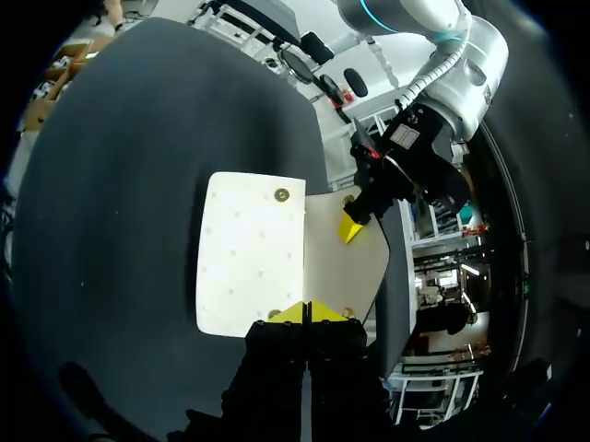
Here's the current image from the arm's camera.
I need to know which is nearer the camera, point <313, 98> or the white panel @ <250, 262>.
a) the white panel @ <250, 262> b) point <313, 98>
a

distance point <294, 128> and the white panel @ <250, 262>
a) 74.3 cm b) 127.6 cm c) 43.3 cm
c

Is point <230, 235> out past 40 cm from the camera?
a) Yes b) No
b

